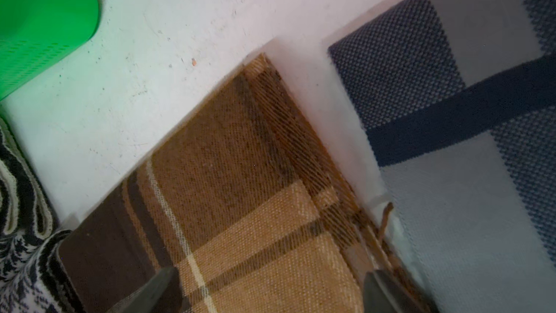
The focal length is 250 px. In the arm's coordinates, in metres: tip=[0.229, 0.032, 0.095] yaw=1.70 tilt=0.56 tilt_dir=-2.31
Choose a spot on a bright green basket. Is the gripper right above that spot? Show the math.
Bright green basket: pixel (16, 6)
Where the gripper would land: (313, 232)
Offset right in the image: about -0.218 m
Offset up in the image: about 0.139 m
Image right, in the arm's axes = (cos(yaw), sin(yaw)) = (cos(1.70), sin(1.70)) = (-0.129, 0.992)
Image up, in the arm's axes = (-sin(yaw), cos(yaw)) = (-0.992, -0.129)
Move = offset right * image right + offset up * image up = -0.218 * (-0.129, 0.992) + 0.139 * (-0.992, -0.129) = (-0.110, -0.234) m
New position = tip + move = (0.229, 0.032) + (-0.110, -0.234) = (0.119, -0.202) m
Length of the move = sqrt((-0.110)^2 + (-0.234)^2) = 0.259 m
Lined up (within 0.02 m)? 0.259 >= 0.02, so no
